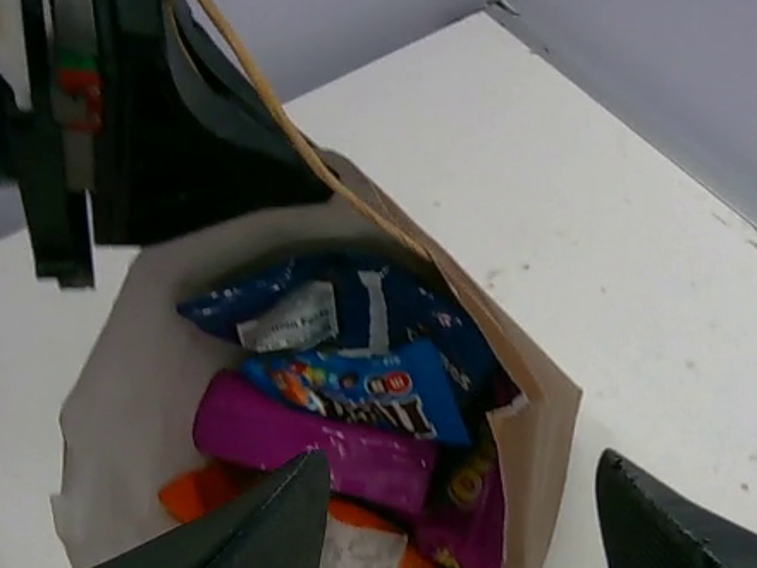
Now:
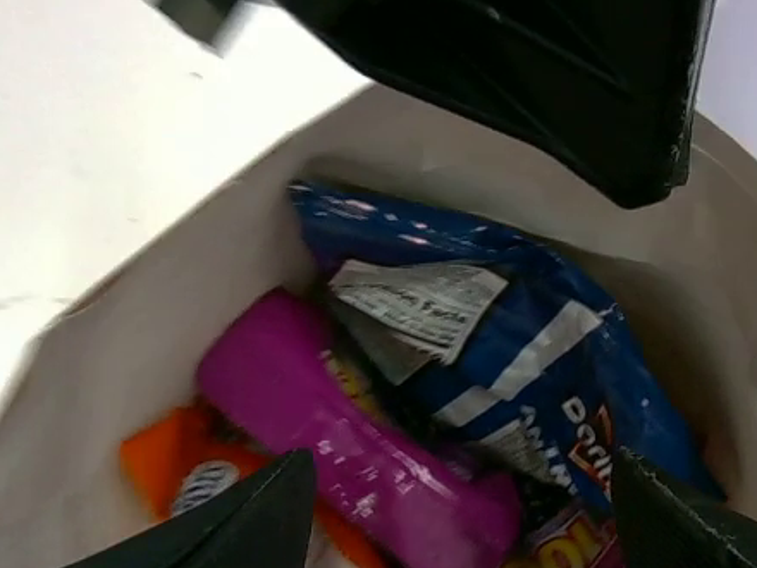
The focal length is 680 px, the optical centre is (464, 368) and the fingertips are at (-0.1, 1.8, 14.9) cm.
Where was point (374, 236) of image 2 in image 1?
[242, 304]
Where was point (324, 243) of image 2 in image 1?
[218, 325]
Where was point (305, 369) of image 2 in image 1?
[269, 409]
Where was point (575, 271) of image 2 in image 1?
[353, 252]
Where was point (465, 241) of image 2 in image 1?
[287, 277]
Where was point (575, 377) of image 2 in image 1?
[399, 314]
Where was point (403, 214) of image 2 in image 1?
[250, 282]
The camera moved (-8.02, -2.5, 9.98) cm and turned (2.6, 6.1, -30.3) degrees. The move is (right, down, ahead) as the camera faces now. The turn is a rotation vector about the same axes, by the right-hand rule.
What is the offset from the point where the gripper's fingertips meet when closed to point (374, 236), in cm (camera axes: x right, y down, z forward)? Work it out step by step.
Same point in image 1: (242, 304)
Lens distortion: small
Corrected for the turn = (242, 304) rotated by (-2.6, -6.1, 30.3) degrees = (222, 207)
Parallax in x = 222 - 374 = -152 px
Pixels from centre = 222 - 464 = -242 px
Depth = (focal length * move right - pixels from centre * move ahead) / parallax = (680 * (-8.02) - (-242) * 9.98) / (-152) = (-5453.6 - (-2415.16)) / (-152) = -3038.44 / (-152) = 20.0 cm
Right of the camera = (x - centre x) * depth / focal length = (374 - 464) * 20.0 / 680 = -2.6 cm
Down from the camera = (y - centre y) * depth / focal length = (236 - 368) * 20.0 / 680 = -3.9 cm
From the fingertips = (right, down, depth) - fingertips = (-2.6, -3.9, 20.0) - (-0.1, 1.8, 14.9) = (-2.5, -5.7, 5.1) cm
Would the fingertips close on that exact spot? no
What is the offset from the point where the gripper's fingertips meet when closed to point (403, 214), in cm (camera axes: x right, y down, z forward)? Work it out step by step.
Same point in image 1: (250, 282)
Lens distortion: small
Corrected for the turn = (250, 282) rotated by (-2.6, -6.1, 30.3) degrees = (241, 192)
Parallax in x = 241 - 403 = -162 px
Pixels from centre = 241 - 464 = -223 px
Depth = (focal length * move right - pixels from centre * move ahead) / parallax = (680 * (-8.02) - (-223) * 9.98) / (-162) = (-5453.6 - (-2225.54)) / (-162) = -3228.06 / (-162) = 19.9 cm
Right of the camera = (x - centre x) * depth / focal length = (403 - 464) * 19.9 / 680 = -1.8 cm
Down from the camera = (y - centre y) * depth / focal length = (214 - 368) * 19.9 / 680 = -4.5 cm
From the fingertips = (right, down, depth) - fingertips = (-1.8, -4.5, 19.9) - (-0.1, 1.8, 14.9) = (-1.7, -6.3, 5.0) cm
Would the fingertips close on that exact spot? no
